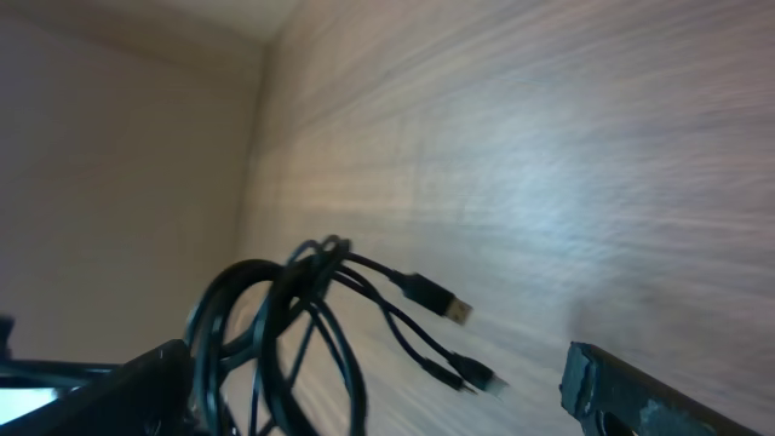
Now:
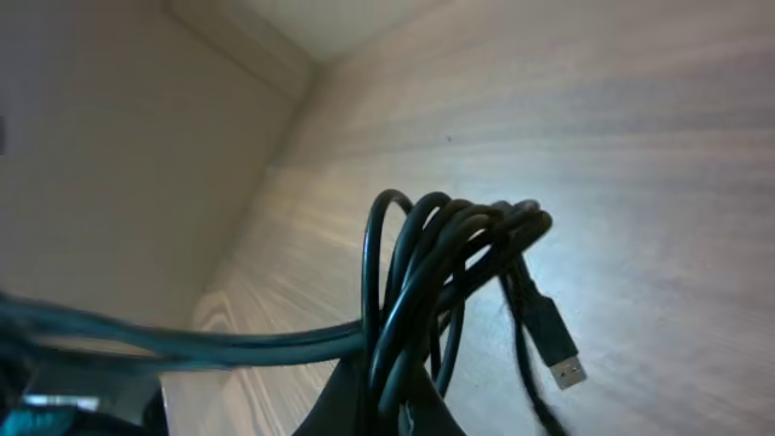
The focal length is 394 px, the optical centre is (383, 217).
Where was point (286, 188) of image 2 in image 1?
[268, 173]
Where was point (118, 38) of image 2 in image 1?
[65, 78]
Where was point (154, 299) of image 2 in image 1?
[185, 311]
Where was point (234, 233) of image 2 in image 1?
[237, 230]
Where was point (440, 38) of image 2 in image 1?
out of view
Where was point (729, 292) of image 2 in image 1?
[634, 131]
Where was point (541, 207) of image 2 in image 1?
[473, 111]
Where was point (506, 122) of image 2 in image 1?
[429, 40]
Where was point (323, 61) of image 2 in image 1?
[268, 39]
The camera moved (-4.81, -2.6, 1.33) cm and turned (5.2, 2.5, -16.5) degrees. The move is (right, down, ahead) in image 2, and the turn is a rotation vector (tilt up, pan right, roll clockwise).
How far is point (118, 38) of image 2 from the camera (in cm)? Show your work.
Same point in image 1: (65, 78)
Lens distortion: small
With the camera's turn undone = (65, 78) rotated by (-5.2, -2.5, 16.5) degrees = (97, 27)
Disparity in x = 97 − 118 = -21 px
Pixels from centre = 97 − 383 = -286 px
Depth = (focal length × move right − pixels from centre × move ahead) / disparity = (394 × (-4.81) − (-286) × 1.33) / (-21) = (-1895.14 − (-380.38)) / (-21) = -1514.76 / (-21) = 72.1 cm
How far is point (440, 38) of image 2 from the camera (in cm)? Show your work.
Same point in image 1: out of view, so can't triangulate
Estimated depth ≈ 53.3 cm
